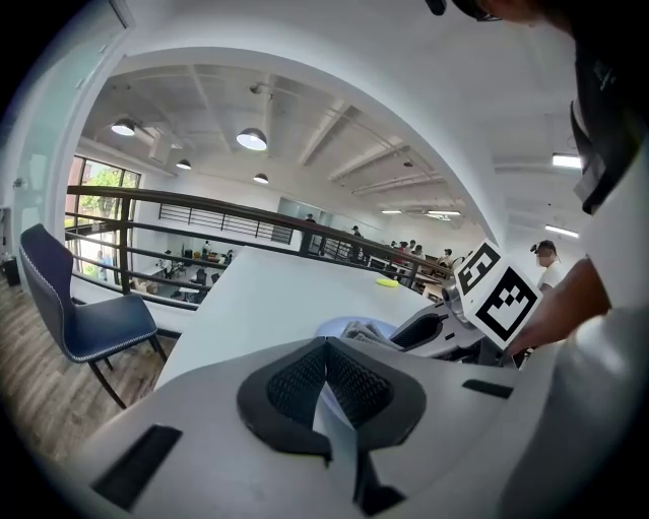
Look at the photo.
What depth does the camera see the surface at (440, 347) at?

The camera is 5.1 in from the surface at (440, 347).

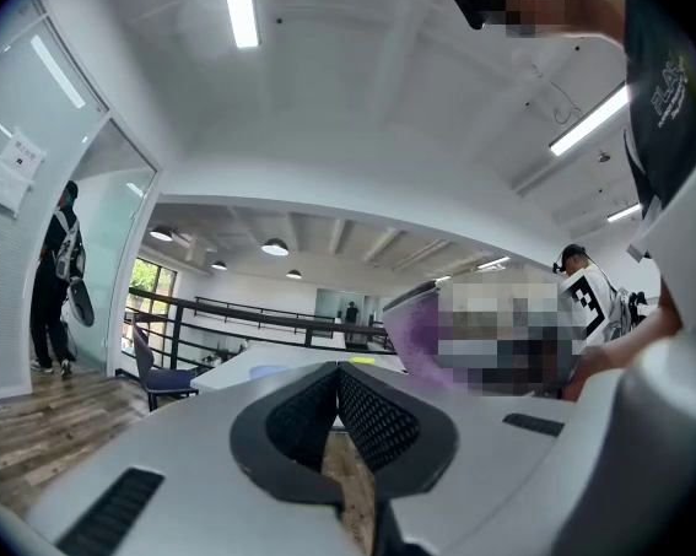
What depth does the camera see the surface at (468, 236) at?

The camera is 85.4 in from the surface at (468, 236).

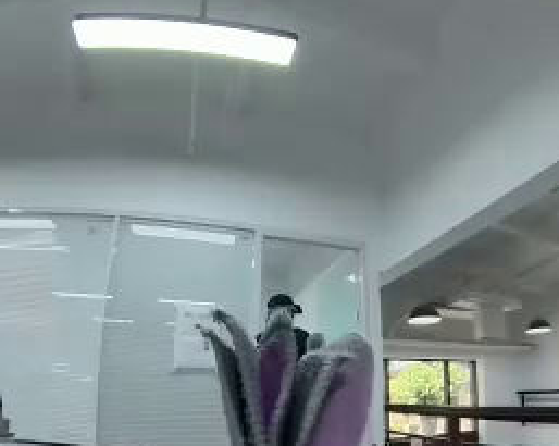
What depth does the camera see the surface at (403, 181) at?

The camera is 114.9 in from the surface at (403, 181).

